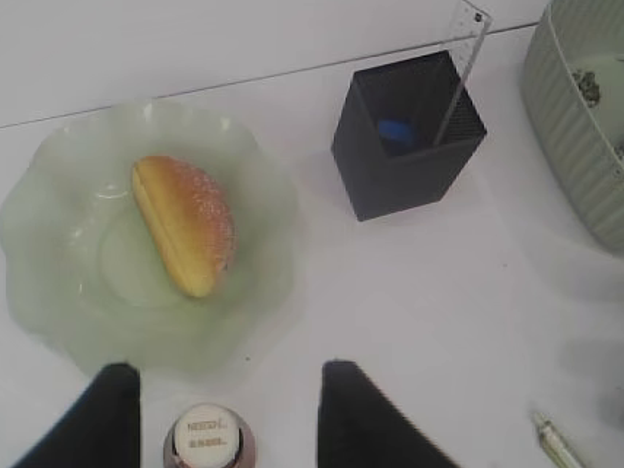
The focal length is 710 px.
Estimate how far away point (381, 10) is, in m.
0.65
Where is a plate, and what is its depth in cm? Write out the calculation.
Position in the image: (43, 251)
Edges: (145, 101), (149, 365)
Span in pixels = √((149 − 145)² + (365 − 101)²) = 264 px
Real span ≈ 20.3 cm
Distance from the camera = focal length × real span ÷ span in pixels = 710 × 20.3 ÷ 264 = 54.6 cm
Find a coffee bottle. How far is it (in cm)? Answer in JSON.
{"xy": [209, 446], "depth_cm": 34.9}
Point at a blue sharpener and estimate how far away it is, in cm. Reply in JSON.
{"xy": [398, 134], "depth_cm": 55.2}
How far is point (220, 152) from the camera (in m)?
0.56
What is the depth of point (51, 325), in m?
0.49
